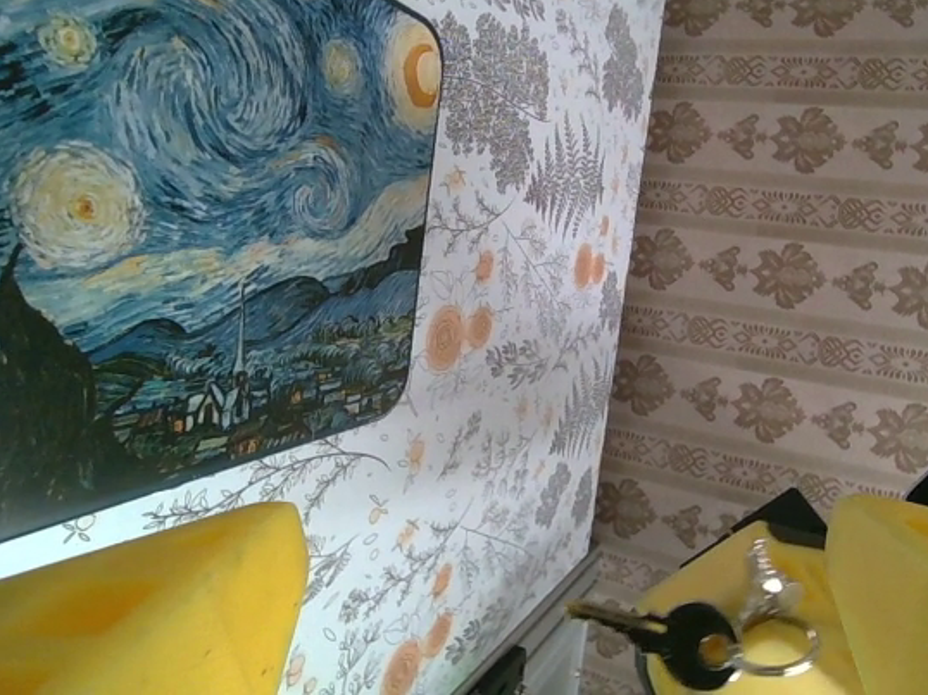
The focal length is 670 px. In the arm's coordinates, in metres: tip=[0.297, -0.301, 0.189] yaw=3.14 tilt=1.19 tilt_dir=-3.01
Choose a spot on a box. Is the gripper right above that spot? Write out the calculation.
Box: pixel (207, 178)
Where the gripper would land: (97, 404)
Error right in the image: about 0.033 m
Error up in the image: about 0.038 m
Image right, in the arm's axes = (cos(yaw), sin(yaw)) = (cos(3.14), sin(3.14)) = (-1.000, 0.002)
Image up, in the arm's axes = (-sin(yaw), cos(yaw)) = (-0.002, -1.000)
Move = error right * image right + error up * image up = 0.033 * (-1.000, 0.002) + 0.038 * (-0.002, -1.000) = (-0.033, -0.038) m
Goal = tip + move = (0.297, -0.301) + (-0.033, -0.038) = (0.264, -0.339) m
Distance to move = sqrt((-0.033)^2 + (-0.038)^2) = 0.050 m
Lined up (within 0.02 m)? 0.050 >= 0.02, so no
